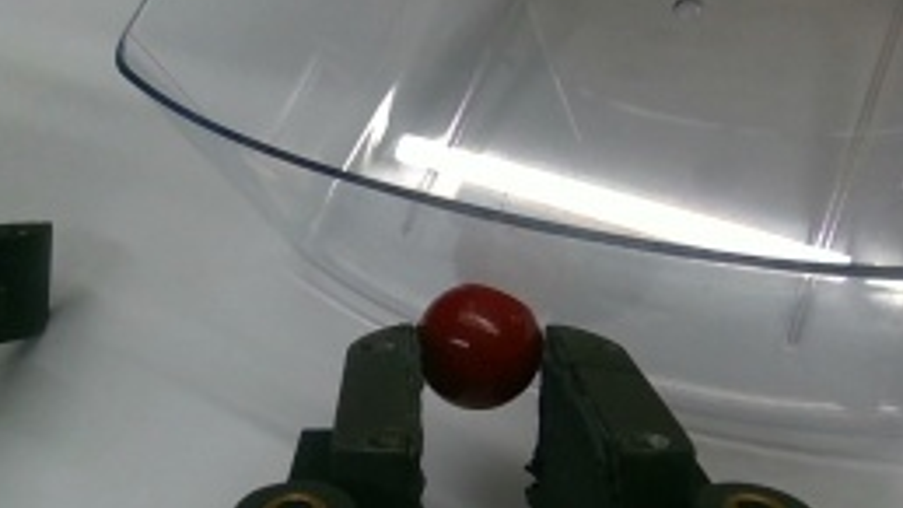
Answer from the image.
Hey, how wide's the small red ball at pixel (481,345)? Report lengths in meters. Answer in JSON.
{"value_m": 0.015}
